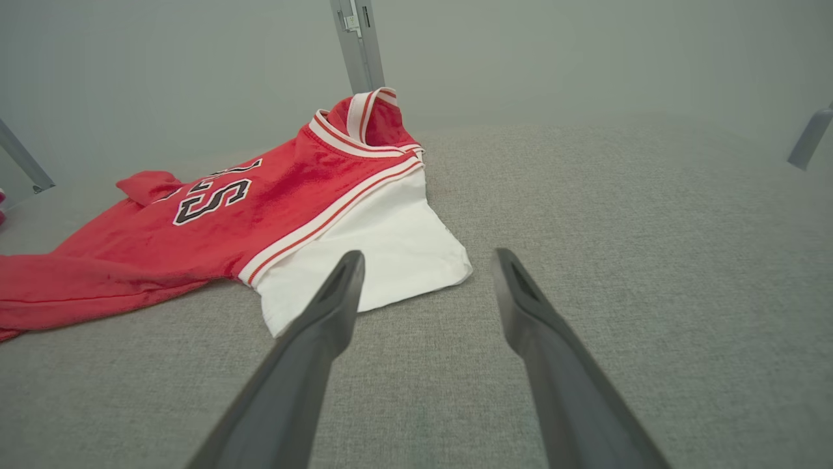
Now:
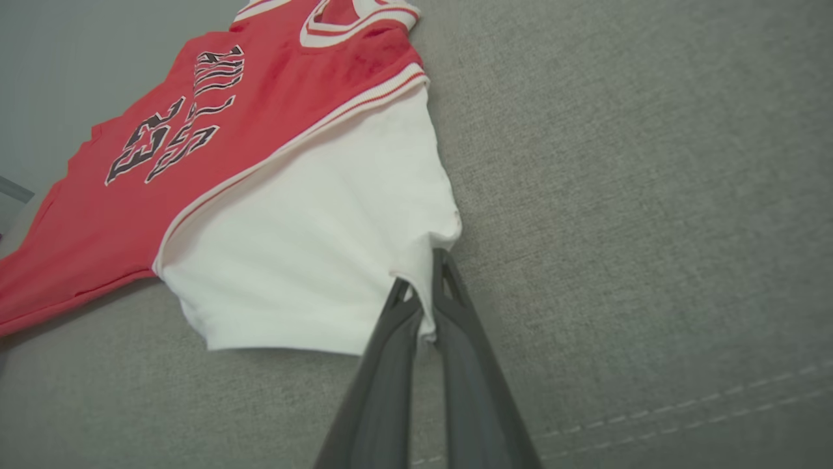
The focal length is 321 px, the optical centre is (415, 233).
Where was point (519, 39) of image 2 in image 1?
[630, 305]
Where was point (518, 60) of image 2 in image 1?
[631, 328]
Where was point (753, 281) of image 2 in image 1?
out of view
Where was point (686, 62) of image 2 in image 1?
[769, 391]
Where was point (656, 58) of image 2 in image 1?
[747, 378]
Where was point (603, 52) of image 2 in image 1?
[703, 352]
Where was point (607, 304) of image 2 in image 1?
out of view
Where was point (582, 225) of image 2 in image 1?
out of view
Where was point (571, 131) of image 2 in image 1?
[680, 423]
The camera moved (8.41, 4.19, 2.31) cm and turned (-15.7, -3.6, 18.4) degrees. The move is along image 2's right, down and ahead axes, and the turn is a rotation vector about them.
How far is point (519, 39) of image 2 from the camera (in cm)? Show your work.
Same point in image 1: (630, 305)
Lens distortion: small
Without the rotation = (630, 305) rotated by (15.7, 3.6, -18.4) degrees = (660, 140)
Disparity in x = 660 - 519 = 141 px
Pixels from centre = 660 - 415 = 245 px
Depth = (focal length * move right - pixels from centre * move ahead) / disparity = (321 * 8.41 - 245 * 2.31) / 141 = (2699.61 - 565.95) / 141 = 2133.66 / 141 = 15.1 cm
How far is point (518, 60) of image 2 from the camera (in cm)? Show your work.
Same point in image 1: (631, 328)
Lens distortion: small
Without the rotation = (631, 328) rotated by (15.7, 3.6, -18.4) degrees = (664, 163)
Disparity in x = 664 - 518 = 146 px
Pixels from centre = 664 - 415 = 249 px
Depth = (focal length * move right - pixels from centre * move ahead) / disparity = (321 * 8.41 - 249 * 2.31) / 146 = (2699.61 - 575.19) / 146 = 2124.42 / 146 = 14.6 cm
